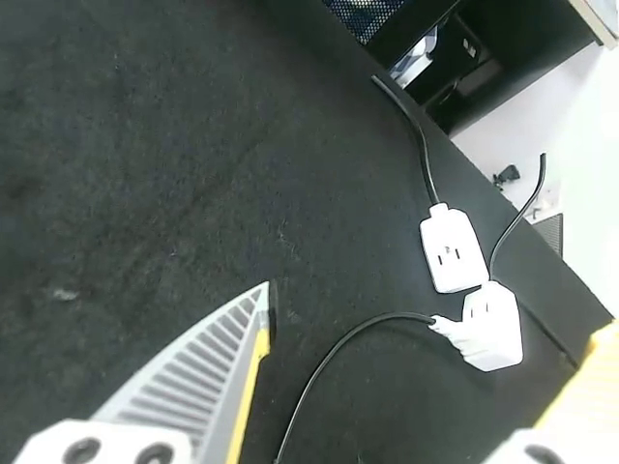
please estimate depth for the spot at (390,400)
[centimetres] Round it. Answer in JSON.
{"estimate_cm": 23}
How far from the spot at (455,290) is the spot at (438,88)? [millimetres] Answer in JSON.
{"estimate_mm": 1342}
